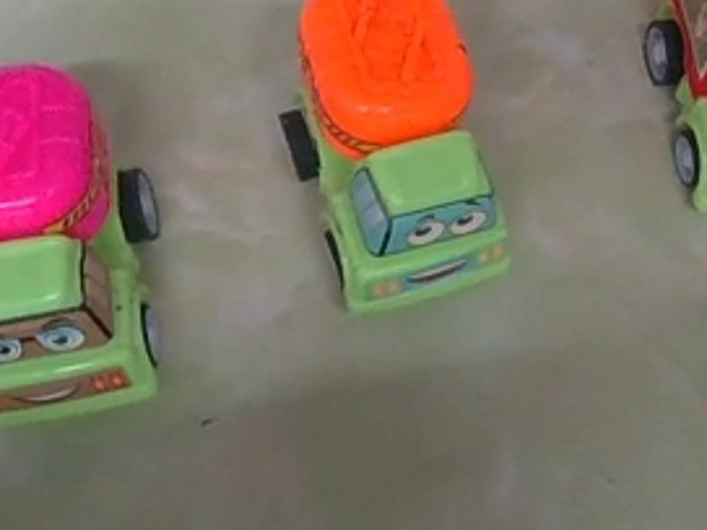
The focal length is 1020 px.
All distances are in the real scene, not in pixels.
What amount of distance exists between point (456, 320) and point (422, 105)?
1.64 inches

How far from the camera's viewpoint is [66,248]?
15.7cm

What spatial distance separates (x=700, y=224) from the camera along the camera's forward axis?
0.184m

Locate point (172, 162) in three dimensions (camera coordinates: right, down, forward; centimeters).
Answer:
(-3.2, -1.9, 19.4)

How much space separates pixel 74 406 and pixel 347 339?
1.76 inches

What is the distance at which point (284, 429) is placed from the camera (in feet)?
0.575

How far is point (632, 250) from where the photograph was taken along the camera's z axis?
18.3cm

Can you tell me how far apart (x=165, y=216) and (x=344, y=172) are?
3.8 centimetres

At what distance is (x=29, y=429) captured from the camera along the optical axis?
178 mm

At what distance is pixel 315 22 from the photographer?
0.533 ft

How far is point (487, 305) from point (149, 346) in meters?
0.057

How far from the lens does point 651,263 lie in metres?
0.182

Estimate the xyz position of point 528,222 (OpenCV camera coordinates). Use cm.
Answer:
(3.3, -0.8, 18.6)

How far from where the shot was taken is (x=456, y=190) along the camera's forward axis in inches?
6.27

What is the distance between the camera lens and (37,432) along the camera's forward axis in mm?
178

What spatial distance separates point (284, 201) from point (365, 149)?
3.1 centimetres

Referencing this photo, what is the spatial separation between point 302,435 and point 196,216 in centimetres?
4.4

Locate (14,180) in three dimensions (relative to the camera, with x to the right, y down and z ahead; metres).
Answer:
(-0.048, -0.012, 0.156)
